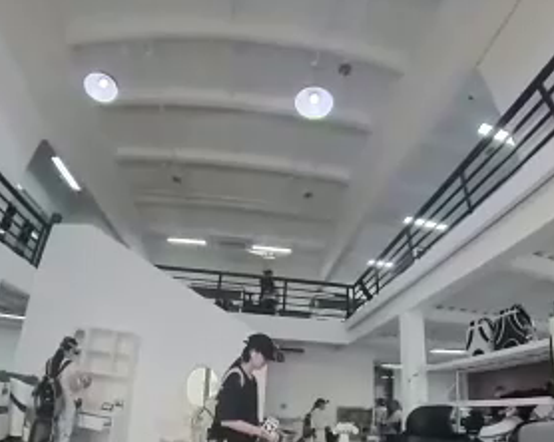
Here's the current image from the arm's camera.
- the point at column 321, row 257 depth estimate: 8.9m.
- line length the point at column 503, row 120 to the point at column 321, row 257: 6.7m.
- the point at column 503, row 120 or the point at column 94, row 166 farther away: The point at column 94, row 166.
